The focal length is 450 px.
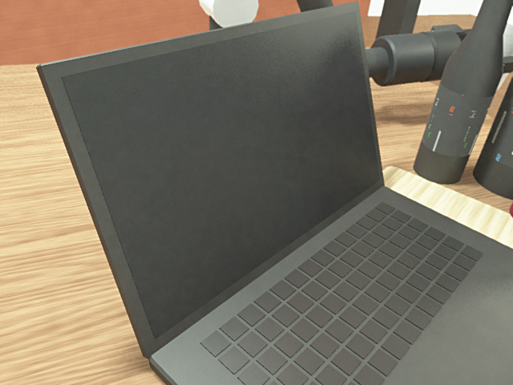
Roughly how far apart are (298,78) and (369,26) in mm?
4880

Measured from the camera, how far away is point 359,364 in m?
0.321

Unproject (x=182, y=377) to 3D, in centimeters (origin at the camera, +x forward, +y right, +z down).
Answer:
(30.3, -5.0, 12.5)

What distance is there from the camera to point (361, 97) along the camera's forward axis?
18.66 inches

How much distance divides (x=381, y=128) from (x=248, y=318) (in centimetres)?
42.6

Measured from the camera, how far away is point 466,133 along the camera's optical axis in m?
0.514

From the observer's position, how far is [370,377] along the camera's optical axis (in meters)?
0.312

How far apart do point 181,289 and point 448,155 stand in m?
0.367

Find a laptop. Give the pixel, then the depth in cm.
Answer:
(273, 215), 39.1 cm

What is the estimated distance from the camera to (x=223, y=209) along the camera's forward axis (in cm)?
35.0

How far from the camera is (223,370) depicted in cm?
30.9

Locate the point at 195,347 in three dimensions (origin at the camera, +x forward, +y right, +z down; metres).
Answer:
(0.322, -0.044, 0.112)

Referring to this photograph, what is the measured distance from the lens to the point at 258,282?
14.92 inches

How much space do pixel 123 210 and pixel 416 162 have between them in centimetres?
40.7

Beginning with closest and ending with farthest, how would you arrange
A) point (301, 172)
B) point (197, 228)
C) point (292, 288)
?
1. point (197, 228)
2. point (292, 288)
3. point (301, 172)

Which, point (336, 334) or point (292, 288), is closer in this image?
point (336, 334)

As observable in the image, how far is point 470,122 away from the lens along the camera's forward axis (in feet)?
1.660

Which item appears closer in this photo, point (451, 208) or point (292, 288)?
point (292, 288)
